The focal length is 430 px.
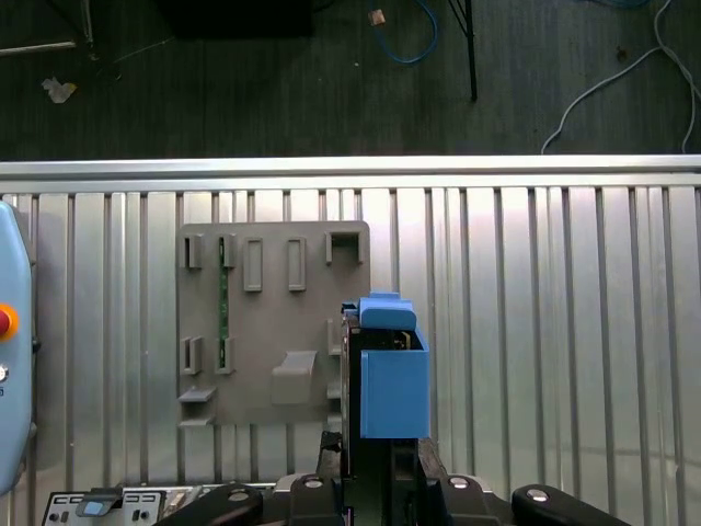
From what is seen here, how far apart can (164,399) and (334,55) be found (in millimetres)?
1181

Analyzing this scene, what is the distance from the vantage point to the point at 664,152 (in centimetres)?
135.6

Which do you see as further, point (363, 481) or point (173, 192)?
point (173, 192)

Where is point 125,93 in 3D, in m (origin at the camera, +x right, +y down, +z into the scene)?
(-0.684, -0.531, 1.301)

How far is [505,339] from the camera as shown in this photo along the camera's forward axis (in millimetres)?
486

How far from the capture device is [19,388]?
1.384ft

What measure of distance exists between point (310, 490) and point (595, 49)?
5.453 ft

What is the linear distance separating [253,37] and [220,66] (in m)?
0.134

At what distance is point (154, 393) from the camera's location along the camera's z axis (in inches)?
18.49

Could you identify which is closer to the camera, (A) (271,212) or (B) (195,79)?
(A) (271,212)

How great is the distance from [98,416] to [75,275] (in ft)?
0.513

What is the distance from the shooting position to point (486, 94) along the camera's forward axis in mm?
1340

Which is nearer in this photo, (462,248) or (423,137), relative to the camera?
(462,248)

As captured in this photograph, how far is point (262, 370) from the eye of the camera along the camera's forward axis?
18.33 inches

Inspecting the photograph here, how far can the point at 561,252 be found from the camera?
0.491 meters

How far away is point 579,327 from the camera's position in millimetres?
488

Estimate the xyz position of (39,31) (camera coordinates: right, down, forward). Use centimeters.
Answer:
(-93.8, -71.6, 129.3)
